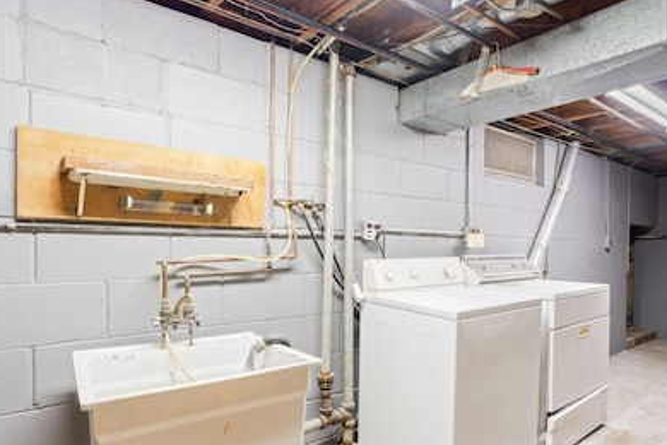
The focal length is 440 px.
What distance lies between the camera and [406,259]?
2.62 metres

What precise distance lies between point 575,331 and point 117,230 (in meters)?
2.39

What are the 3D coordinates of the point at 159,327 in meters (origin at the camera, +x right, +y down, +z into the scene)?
(-0.66, 0.43, 1.89)

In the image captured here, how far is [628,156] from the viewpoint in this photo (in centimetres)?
428

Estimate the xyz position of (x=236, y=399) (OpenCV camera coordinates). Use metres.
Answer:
(-0.28, 0.54, 1.37)

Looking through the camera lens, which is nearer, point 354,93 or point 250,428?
point 250,428

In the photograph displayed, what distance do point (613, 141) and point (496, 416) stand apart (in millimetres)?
3130

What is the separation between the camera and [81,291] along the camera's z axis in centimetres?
186

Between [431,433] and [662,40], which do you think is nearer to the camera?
[662,40]

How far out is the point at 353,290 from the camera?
2.44 m

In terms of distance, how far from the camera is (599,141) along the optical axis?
3756 mm

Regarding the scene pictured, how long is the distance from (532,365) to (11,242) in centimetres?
226

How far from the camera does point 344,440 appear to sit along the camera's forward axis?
7.62 ft

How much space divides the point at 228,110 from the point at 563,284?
229cm

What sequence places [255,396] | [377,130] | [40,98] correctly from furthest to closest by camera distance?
[377,130] > [40,98] > [255,396]

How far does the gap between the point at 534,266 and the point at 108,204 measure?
8.98 feet

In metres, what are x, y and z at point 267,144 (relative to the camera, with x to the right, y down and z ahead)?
(-0.29, -0.37, 2.28)

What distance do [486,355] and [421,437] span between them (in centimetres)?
49

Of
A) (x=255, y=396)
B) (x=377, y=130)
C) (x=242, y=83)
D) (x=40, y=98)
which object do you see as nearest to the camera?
(x=255, y=396)

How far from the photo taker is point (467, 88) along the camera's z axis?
218cm

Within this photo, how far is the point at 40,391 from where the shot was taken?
70.5 inches

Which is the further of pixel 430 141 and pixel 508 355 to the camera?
pixel 430 141

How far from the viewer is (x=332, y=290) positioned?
239 centimetres
